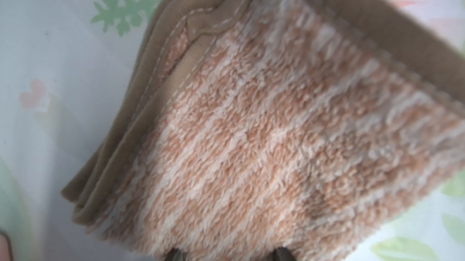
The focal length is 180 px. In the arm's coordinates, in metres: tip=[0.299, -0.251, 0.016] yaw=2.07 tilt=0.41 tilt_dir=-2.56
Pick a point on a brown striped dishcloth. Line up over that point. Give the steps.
Brown striped dishcloth: at (269, 67)
Going straight down, the gripper lands at: (230, 243)
Error right in the picture ≈ 0.017 m
Error up in the picture ≈ 0.081 m
Picture right, in the arm's axes = (cos(yaw), sin(yaw)) = (cos(2.07), sin(2.07)) = (-0.479, 0.878)
Picture up, in the arm's axes = (-sin(yaw), cos(yaw)) = (-0.878, -0.479)
Move = error right × picture right + error up × picture up = 0.017 × (-0.479, 0.878) + 0.081 × (-0.878, -0.479) = (-0.079, -0.024) m
New position = tip + move = (0.299, -0.251) + (-0.079, -0.024) = (0.220, -0.275) m
Length of the move = √((-0.079)² + (-0.024)²) = 0.083 m
Lined up to begin with (within 0.02 m)? 0.083 ≥ 0.02, so no
